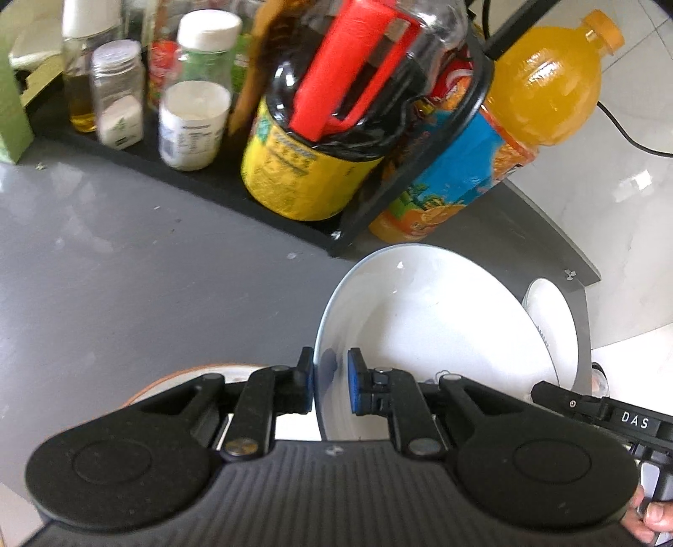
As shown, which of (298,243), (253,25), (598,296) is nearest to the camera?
(253,25)

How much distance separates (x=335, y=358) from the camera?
6.07 inches

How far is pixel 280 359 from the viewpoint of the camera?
234 mm

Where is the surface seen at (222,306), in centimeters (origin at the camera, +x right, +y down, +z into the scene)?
(-8.4, 2.0, 22.8)

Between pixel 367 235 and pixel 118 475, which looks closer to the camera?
pixel 118 475

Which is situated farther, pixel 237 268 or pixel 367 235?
pixel 367 235

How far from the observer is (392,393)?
0.087m

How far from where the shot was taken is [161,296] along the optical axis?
210mm

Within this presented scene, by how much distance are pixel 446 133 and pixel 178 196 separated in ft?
0.706

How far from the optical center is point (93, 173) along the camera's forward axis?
209mm

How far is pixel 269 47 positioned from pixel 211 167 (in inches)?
4.75

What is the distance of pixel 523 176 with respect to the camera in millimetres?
385

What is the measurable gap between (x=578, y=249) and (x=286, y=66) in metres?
0.595

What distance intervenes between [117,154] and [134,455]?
261 millimetres

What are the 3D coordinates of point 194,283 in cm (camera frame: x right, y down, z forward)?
(-10.6, 0.3, 22.4)

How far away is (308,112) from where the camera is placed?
0.161 metres

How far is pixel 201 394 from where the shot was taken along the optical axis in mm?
81

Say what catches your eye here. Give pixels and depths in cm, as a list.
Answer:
- black rack (421, 168): 17.3 cm
- grey table (125, 269): 20.3 cm
